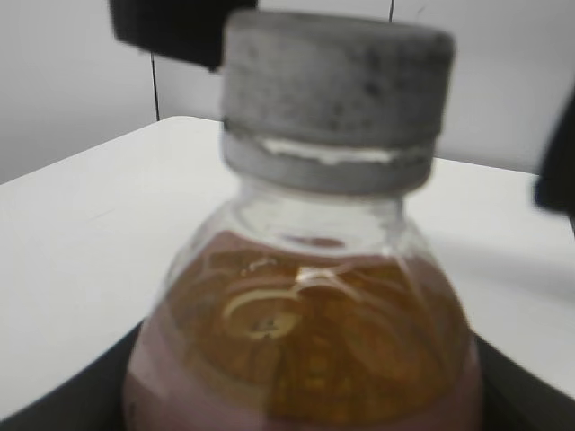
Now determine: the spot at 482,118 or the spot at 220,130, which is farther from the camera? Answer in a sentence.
From the camera's viewpoint, the farther of the spot at 482,118 and the spot at 220,130 is the spot at 220,130.
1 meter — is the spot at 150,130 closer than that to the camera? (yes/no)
yes
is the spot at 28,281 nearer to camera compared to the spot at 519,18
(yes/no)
yes
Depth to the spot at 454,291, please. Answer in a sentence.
From where the picture was taken, the spot at 454,291 is about 0.356 meters away.
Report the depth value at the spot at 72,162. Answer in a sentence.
Measured from the camera, the spot at 72,162 is 0.557 meters away.
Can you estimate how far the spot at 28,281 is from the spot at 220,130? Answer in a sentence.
Measured in 3D, the distance from the spot at 220,130 to the spot at 28,281 is 0.395 meters.
